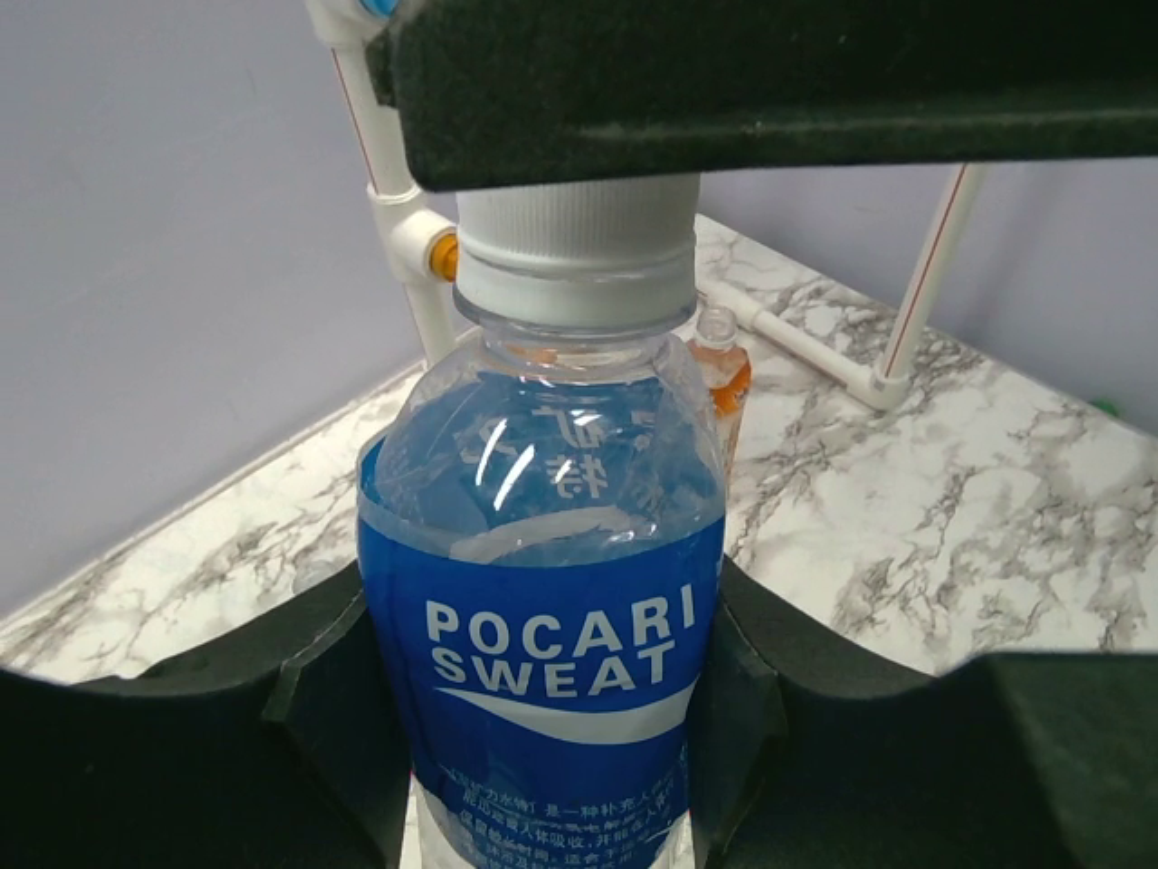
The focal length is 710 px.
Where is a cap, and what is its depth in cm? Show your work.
Location: (588, 254)
Endpoints: (460, 253), (693, 253)
Apparent size = 693 − 460 = 233 px
Real size ≈ 3.0 cm
Distance = focal length × real size ÷ apparent size = 710 × 3.0 ÷ 233 = 9.1 cm
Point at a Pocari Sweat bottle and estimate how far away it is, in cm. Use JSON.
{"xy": [540, 493], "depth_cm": 8.7}
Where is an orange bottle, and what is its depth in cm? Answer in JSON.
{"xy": [726, 366], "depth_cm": 52.0}
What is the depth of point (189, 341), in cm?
61.1
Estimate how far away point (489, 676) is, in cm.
9.2
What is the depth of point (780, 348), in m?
0.794
